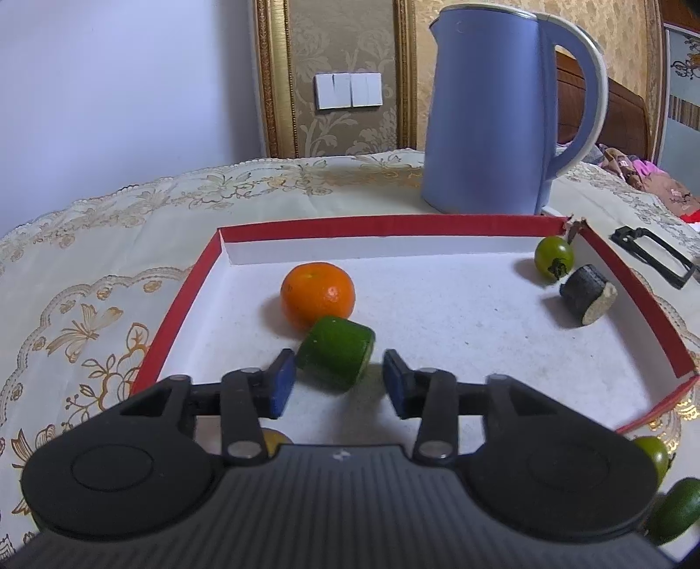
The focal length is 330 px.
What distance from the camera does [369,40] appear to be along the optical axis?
25.94 inches

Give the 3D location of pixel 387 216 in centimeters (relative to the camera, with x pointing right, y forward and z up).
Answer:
(3.6, 24.7, 4.6)

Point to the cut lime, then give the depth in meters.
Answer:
[335,352], 0.150 meters

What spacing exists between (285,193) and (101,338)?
26.9cm

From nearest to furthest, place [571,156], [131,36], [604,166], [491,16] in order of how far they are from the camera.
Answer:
[491,16], [571,156], [131,36], [604,166]

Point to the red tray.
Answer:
[625,280]

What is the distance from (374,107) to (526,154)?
1.957 ft

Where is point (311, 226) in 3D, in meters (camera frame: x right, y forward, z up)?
(-0.023, 0.250, 0.038)

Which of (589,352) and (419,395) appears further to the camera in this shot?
(589,352)

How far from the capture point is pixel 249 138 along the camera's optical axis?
78.0cm

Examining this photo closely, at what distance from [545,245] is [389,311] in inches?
5.36

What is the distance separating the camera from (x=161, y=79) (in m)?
0.607

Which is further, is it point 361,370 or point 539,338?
point 539,338

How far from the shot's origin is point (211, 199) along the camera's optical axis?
1.272 ft

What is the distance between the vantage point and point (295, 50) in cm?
62.0

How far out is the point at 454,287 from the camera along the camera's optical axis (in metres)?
0.226

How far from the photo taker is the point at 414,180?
418mm

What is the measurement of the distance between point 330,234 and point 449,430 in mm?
200

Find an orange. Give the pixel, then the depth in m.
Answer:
(317,294), 0.180 m

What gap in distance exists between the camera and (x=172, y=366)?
0.523ft

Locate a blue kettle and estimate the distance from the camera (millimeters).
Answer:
[494,109], 249 millimeters

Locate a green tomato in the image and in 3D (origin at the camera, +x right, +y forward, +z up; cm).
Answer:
(553,256), at (16.2, 21.1, 1.5)
